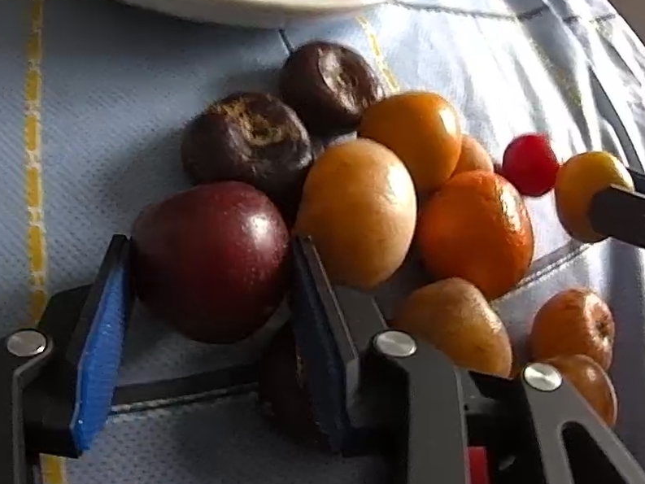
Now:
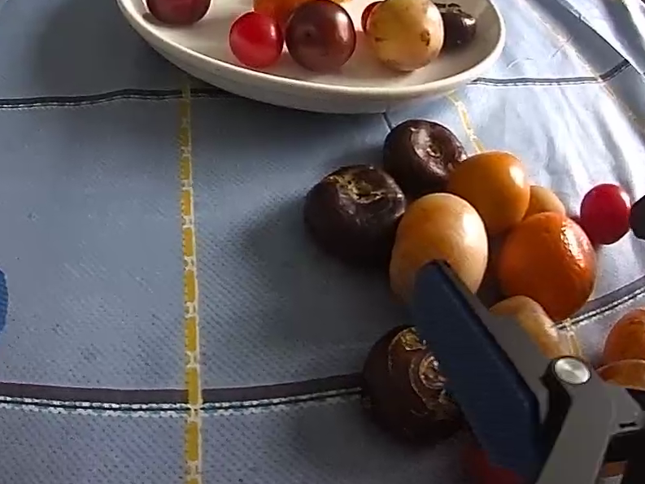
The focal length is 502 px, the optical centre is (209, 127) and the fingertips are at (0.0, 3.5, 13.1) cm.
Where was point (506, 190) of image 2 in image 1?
[436, 142]
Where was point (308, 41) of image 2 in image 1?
out of view
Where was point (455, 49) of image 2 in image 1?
out of view
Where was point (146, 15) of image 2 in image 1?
out of view
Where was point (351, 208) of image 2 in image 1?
[245, 152]
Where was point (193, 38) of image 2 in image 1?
out of view
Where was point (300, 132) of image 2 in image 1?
[177, 44]
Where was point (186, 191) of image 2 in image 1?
[32, 117]
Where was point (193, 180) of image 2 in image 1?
[41, 102]
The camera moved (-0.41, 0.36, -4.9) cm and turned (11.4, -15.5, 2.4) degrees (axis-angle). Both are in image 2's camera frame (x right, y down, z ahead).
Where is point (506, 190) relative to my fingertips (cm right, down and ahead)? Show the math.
In image 1: (436, 142)
Lens distortion: too large to triangulate
Estimated depth ≈ 17.6 cm
Right of the camera ≈ 12.0 cm
Down from the camera ≈ 2.5 cm
Offset = (right, down, depth) - fingertips = (12.0, 2.5, 17.6) - (0.0, 3.5, 13.1) = (12.0, -1.0, 4.5) cm
Would closing now pinch that exact spot? no
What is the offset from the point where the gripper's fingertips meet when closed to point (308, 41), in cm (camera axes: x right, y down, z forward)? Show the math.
In image 1: out of view, so can't triangulate
Estimated depth ≈ 26.0 cm
Right of the camera ≈ 5.3 cm
Down from the camera ≈ -4.6 cm
Offset = (right, down, depth) - fingertips = (5.3, -4.6, 26.0) - (0.0, 3.5, 13.1) = (5.3, -8.1, 12.9) cm
Would closing now pinch that exact spot? no
